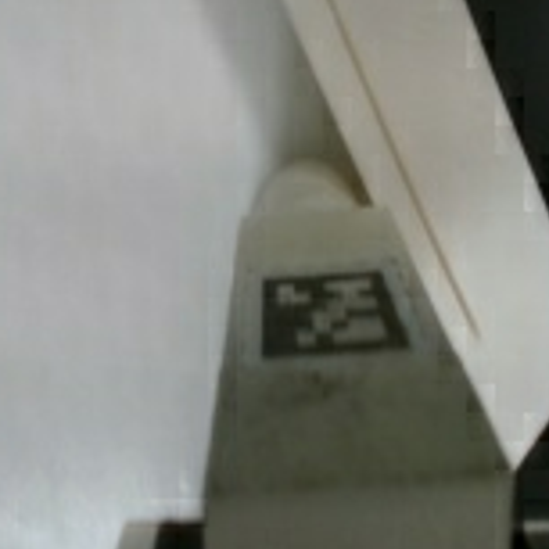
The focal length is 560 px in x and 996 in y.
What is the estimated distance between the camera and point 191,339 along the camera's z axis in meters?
0.145

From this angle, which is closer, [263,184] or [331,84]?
[331,84]

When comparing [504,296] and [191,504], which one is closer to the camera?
[504,296]

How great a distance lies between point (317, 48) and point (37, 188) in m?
0.071

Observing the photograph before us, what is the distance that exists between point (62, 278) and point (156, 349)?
24mm

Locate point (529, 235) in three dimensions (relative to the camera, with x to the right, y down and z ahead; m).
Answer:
(0.055, -0.005, 0.120)

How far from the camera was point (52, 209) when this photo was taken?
139 mm

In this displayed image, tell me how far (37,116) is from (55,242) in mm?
17

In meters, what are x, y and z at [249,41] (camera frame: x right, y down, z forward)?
(-0.006, -0.031, 0.135)

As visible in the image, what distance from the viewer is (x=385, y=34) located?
11.1 cm

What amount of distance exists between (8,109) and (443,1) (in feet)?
0.323

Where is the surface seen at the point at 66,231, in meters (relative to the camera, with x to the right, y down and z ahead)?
(-0.050, -0.006, 0.140)

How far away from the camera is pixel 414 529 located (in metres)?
0.055

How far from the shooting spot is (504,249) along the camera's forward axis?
12.0cm

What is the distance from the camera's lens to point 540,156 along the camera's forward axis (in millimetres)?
146

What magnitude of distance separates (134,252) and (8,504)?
0.164 ft

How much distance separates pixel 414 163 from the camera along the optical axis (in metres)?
0.116

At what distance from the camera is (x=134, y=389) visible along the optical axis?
147 millimetres

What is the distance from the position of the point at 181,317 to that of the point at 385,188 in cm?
5.7

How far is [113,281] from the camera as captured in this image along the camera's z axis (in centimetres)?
14.2

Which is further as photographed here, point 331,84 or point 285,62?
point 285,62
